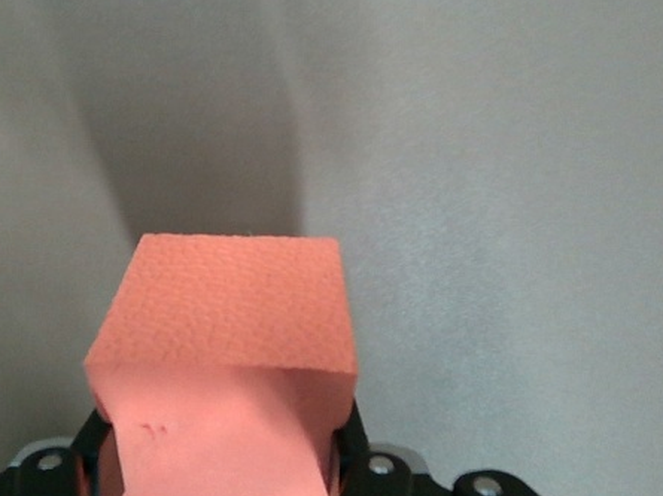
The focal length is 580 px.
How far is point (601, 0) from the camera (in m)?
0.190
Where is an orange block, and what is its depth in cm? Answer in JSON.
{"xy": [221, 364], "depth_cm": 12.4}
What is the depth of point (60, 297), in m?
0.243
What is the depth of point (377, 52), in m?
0.201
